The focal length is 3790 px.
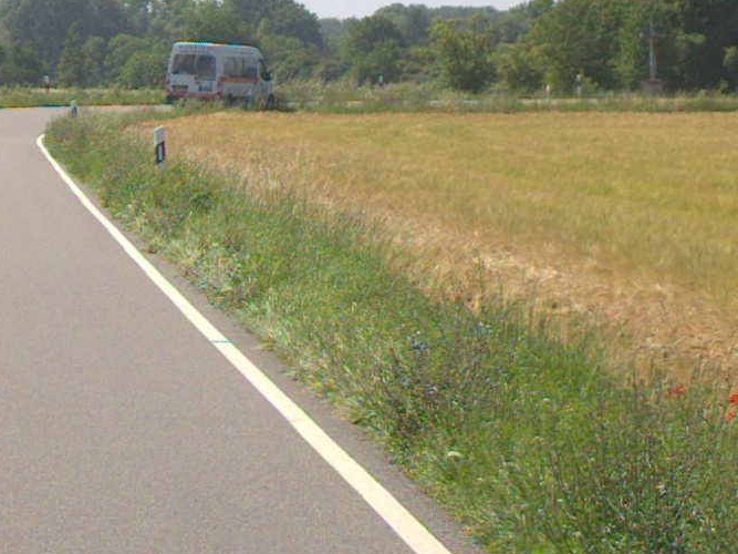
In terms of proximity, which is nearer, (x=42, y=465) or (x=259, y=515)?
(x=259, y=515)

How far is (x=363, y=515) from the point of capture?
13651mm

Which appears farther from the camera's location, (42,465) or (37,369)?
(37,369)

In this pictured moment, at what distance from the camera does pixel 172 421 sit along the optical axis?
57.2 ft

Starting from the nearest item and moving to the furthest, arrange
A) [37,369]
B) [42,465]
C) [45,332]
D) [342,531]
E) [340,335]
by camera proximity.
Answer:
[342,531] < [42,465] < [37,369] < [340,335] < [45,332]

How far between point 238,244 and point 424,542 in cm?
1836

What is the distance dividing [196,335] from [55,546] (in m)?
11.4

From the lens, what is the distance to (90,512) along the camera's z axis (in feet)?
44.7

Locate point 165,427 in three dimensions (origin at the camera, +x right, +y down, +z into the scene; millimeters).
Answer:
(-917, 674, 17144)

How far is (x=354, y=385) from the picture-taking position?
19.1 meters

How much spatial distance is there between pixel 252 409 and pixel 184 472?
3476mm

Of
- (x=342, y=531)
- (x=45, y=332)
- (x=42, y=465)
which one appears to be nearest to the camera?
(x=342, y=531)

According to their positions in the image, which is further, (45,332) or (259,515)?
(45,332)

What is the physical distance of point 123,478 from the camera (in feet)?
48.5

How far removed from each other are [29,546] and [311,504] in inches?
67.8

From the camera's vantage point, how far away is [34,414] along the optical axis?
1757cm

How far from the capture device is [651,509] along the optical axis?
10725 mm

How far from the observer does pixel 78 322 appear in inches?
978

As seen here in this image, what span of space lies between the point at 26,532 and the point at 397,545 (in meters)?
1.27

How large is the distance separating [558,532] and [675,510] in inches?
77.8

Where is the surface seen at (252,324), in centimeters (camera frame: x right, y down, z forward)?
(-77, 31, 2513)

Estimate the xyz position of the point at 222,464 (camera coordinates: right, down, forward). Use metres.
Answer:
(-0.59, 0.76, 15.45)

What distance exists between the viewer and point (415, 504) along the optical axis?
557 inches
